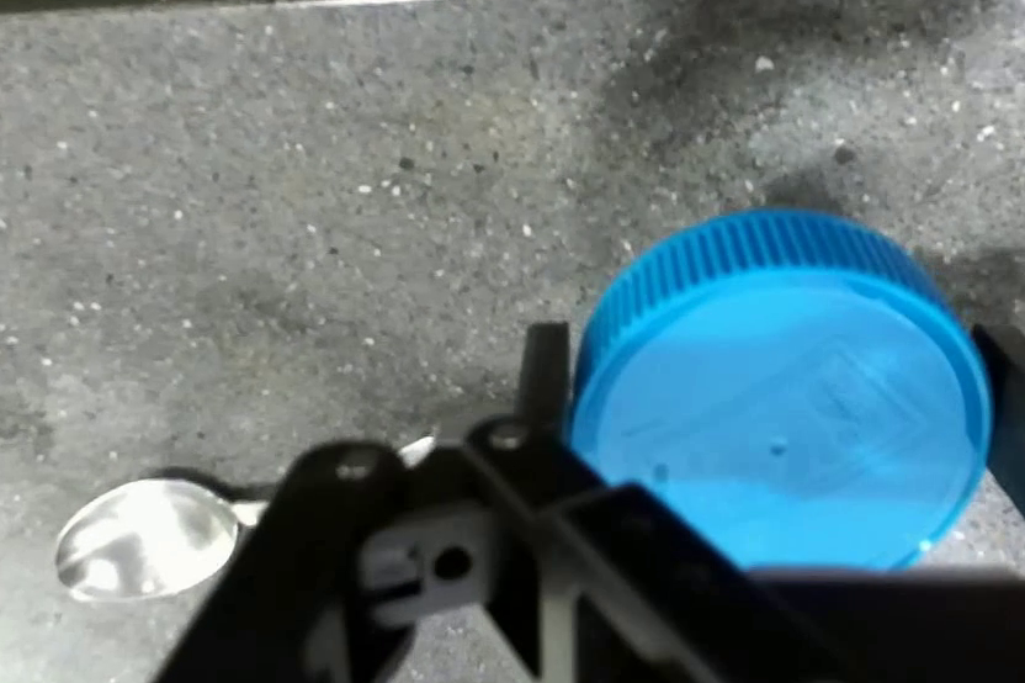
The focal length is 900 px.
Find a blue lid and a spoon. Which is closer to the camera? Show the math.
Blue lid: at (785, 396), depth ≈ 15.1 cm
Spoon: at (150, 538), depth ≈ 26.1 cm
Comparison: 15.1 < 26.1
Answer: blue lid
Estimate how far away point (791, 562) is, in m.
0.163
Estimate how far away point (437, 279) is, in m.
0.223
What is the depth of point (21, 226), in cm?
23.4
